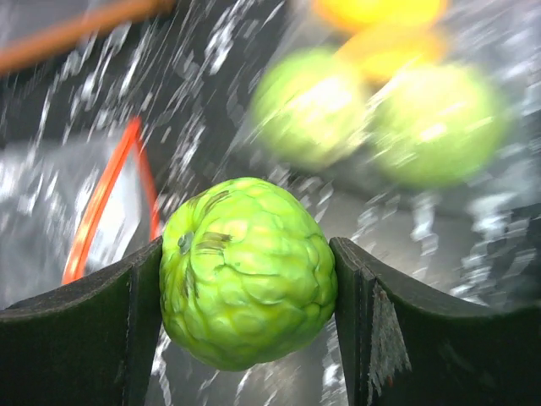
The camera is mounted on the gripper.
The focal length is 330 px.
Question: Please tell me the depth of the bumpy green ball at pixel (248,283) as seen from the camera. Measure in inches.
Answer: 4.0

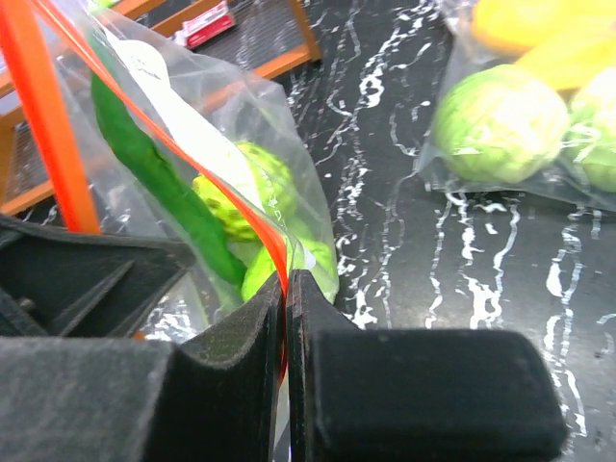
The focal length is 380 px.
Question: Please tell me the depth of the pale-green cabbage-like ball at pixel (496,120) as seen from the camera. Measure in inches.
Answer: 10.7

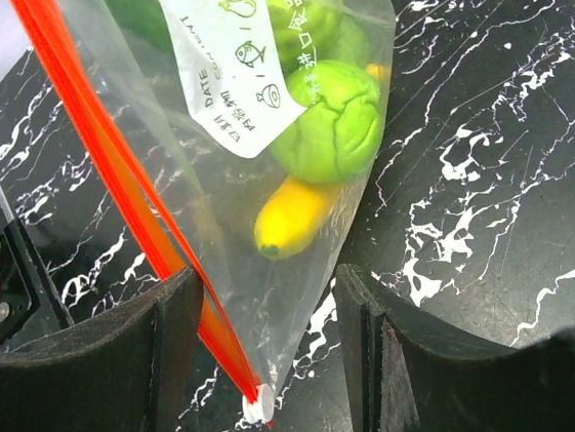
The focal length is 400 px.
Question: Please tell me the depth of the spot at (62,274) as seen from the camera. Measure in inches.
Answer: 15.8

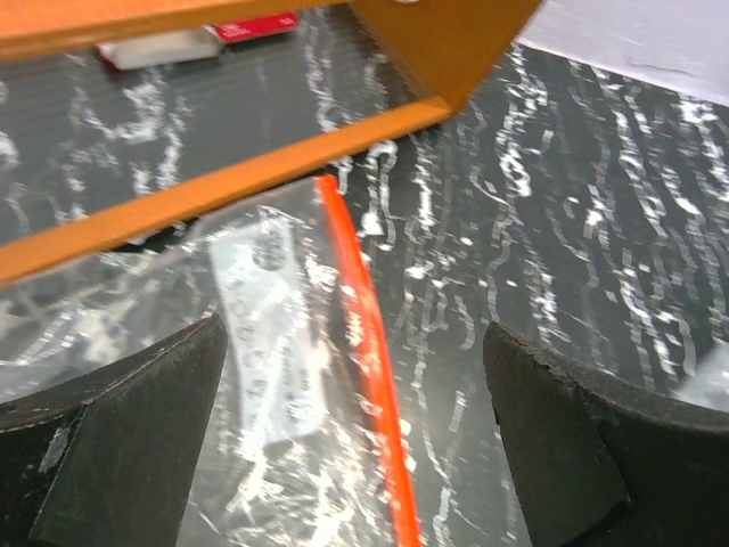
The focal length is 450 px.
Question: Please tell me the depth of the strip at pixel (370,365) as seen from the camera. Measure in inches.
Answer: 10.2

